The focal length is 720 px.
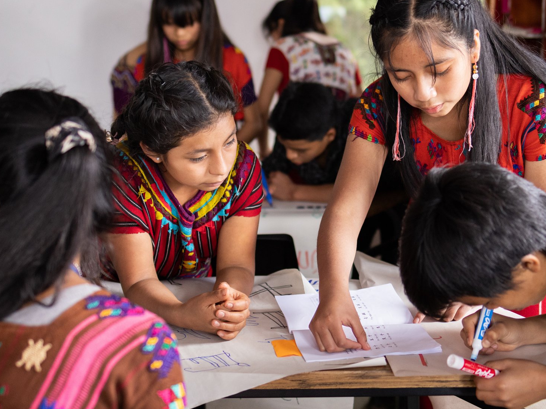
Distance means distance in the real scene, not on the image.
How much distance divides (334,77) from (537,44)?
2.85 feet

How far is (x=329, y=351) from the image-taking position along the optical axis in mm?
1170

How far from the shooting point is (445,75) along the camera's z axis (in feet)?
4.21

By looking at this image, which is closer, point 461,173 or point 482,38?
point 461,173

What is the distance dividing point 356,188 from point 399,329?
0.33 m

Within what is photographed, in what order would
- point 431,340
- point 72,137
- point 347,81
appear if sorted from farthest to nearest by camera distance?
point 347,81 → point 431,340 → point 72,137

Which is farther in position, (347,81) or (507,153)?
(347,81)

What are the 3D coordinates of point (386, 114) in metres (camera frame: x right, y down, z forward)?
(0.24, -0.19, 1.48)

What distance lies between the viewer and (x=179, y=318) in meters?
1.29

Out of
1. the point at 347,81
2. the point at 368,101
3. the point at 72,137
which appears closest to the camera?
the point at 72,137

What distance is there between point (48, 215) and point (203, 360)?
453 mm

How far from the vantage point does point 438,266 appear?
0.92m

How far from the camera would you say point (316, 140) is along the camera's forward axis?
2533 mm

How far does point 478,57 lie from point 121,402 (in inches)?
36.3

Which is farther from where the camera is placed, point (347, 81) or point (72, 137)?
point (347, 81)

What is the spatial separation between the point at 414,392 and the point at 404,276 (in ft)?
0.74

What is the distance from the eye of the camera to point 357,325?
1188mm

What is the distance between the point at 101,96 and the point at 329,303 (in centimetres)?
279

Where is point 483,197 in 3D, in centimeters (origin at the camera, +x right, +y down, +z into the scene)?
(27, -1, 91)

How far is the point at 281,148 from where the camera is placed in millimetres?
2768

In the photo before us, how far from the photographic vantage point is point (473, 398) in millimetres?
1114

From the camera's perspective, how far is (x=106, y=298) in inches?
32.8

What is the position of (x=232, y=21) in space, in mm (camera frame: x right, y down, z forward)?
(-211, -974, 3801)
